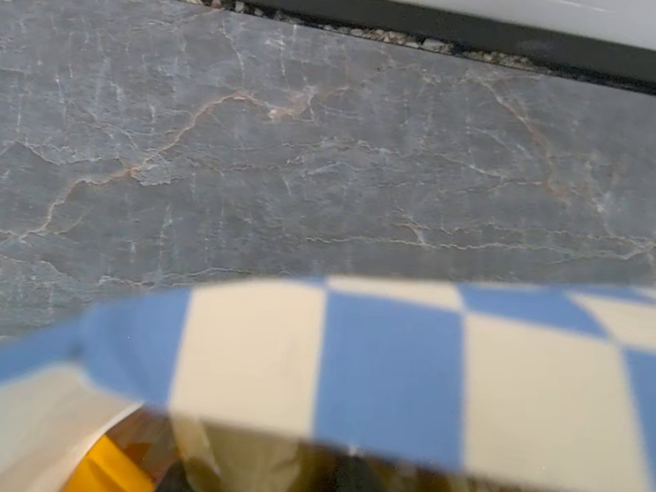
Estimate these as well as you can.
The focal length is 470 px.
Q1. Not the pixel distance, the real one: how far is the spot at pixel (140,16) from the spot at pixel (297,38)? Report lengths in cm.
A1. 10.8

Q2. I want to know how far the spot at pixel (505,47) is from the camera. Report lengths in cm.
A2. 32.9

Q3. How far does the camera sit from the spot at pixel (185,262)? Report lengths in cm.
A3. 27.9

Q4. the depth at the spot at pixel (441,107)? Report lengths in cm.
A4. 30.4

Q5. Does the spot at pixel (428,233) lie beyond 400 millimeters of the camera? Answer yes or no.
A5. no

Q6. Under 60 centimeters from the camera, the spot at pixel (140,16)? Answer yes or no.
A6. yes

